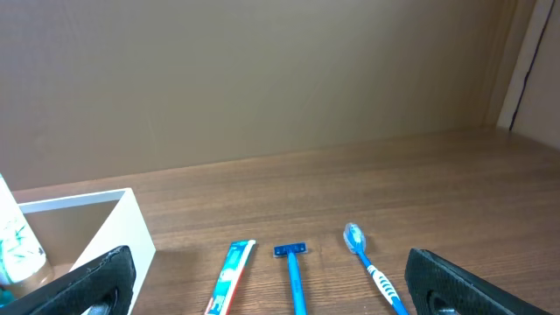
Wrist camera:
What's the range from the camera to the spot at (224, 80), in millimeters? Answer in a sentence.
Looking through the camera, the spot at (224, 80) is about 547 mm away.
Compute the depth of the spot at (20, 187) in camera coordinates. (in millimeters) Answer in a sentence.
The spot at (20, 187) sits 616 mm from the camera.
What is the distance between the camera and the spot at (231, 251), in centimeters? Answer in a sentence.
From the lens, the spot at (231, 251) is about 35.4 cm away.
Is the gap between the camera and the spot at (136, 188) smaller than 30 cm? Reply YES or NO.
NO
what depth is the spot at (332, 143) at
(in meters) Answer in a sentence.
The spot at (332, 143) sits 0.629 m from the camera.
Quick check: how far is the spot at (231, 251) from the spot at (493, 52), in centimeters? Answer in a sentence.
Measured point to point, the spot at (231, 251) and the spot at (493, 52) are 62.8 cm apart.
